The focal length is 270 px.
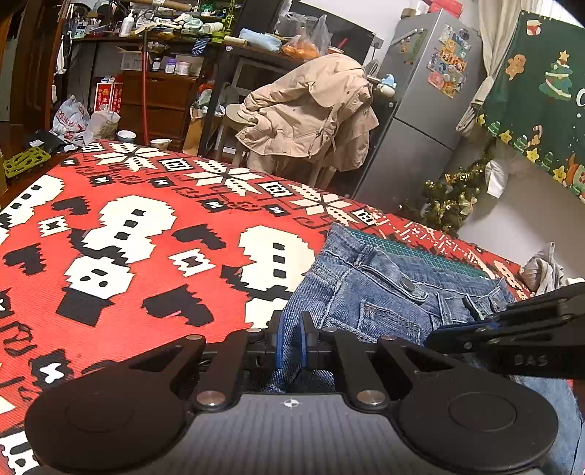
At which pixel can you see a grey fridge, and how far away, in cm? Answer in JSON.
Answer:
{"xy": [420, 109], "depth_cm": 125.3}

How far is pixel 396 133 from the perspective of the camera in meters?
1.358

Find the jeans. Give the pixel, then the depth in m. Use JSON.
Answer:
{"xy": [365, 292], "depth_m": 0.214}

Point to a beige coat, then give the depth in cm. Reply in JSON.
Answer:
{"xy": [311, 113], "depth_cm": 86.0}

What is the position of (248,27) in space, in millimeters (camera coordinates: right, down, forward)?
(-232, -1218, 1060)

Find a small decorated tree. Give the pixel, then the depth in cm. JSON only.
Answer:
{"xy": [449, 197], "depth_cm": 133.7}

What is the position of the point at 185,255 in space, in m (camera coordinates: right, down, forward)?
(-0.080, 0.000, 0.194)

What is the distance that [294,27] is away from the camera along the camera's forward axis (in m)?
1.076

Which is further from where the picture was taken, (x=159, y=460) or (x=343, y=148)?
(x=343, y=148)

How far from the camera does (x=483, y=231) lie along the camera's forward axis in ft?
4.073

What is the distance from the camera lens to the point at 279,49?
1096 millimetres

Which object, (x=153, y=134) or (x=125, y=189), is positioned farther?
(x=153, y=134)

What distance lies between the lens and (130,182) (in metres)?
0.240

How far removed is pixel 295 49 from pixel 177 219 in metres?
1.343

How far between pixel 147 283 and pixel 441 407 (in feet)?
0.564

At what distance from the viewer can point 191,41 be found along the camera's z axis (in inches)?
42.78

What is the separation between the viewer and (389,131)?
4.429ft

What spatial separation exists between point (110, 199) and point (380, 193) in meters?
1.613

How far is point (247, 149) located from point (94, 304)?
837 millimetres

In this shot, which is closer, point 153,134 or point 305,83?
point 305,83

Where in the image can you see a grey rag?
[540,270]

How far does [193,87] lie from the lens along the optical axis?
49.74 inches
